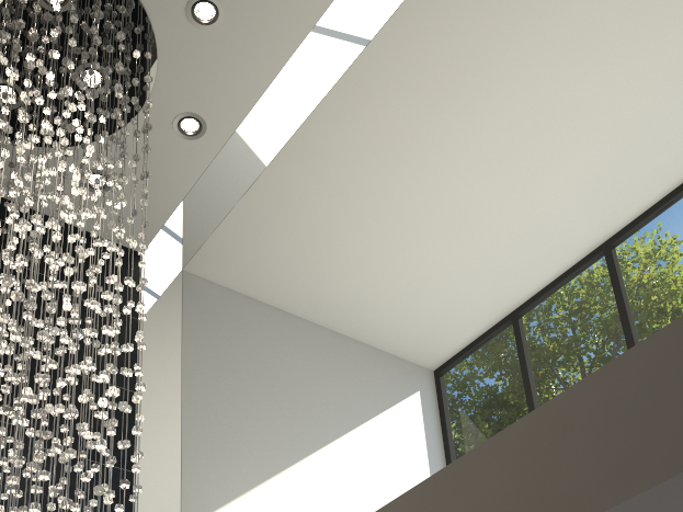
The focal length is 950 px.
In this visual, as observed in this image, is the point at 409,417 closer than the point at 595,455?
No

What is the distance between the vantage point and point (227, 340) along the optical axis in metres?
6.54

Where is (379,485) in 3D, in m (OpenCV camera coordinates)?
(0.28, 1.59, 6.61)

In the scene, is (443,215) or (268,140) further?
(443,215)

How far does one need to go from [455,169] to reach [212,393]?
2.06 meters

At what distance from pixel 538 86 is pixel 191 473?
2.99 m

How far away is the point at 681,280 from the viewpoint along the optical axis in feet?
20.1

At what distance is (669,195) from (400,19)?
2.25m

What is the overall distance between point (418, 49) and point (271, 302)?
86.4 inches

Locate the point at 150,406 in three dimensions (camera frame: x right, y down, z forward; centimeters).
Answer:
(-117, 90, 579)

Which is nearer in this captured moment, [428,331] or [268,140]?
[268,140]

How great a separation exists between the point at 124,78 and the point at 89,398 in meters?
2.36

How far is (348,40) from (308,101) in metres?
0.43

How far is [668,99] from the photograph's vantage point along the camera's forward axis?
233 inches

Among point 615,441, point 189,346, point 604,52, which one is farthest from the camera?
point 189,346

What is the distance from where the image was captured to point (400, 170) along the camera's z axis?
6.16m

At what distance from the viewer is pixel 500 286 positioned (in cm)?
705

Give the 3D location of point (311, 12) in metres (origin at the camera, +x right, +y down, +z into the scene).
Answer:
(-0.15, -1.19, 5.34)

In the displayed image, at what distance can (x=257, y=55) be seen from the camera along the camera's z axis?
5.50m

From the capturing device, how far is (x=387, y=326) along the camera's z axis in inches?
287

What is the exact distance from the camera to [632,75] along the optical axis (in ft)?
19.0

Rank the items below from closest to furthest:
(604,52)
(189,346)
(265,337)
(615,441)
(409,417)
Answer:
(615,441)
(604,52)
(189,346)
(265,337)
(409,417)

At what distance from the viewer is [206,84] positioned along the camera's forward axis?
561cm
